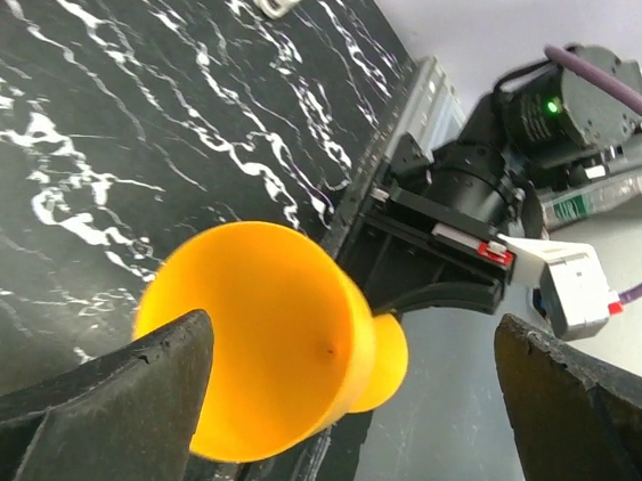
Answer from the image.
Q: What's the range from the camera to point <387, 463>? No need to be exact. Reply in plain English.
A: The picture puts point <387, 463> at a depth of 51 centimetres.
Q: For point <307, 424> and point <55, 259>, whose distance to the camera is larger? Reply in plain English.
A: Between point <307, 424> and point <55, 259>, the one lying at greater depth is point <55, 259>.
Q: camera-to-point <152, 192> minus camera-to-point <30, 295>? No need to be exact. Reply in plain English.
A: Subtracting the depth of point <30, 295> from that of point <152, 192> gives 7 centimetres.
Q: what depth is point <73, 24> at
No need to be exact. Reply in plain English.
A: In this image, the depth of point <73, 24> is roughly 37 centimetres.
Q: Is distance camera to point <321, 471> smaller than 100 centimetres?
A: yes
Q: What is the Euclidean distance between point <321, 471> and point <73, 24>? No need to be exact. Reply in plain English.
A: Taking depth into account, point <321, 471> and point <73, 24> are 41 centimetres apart.
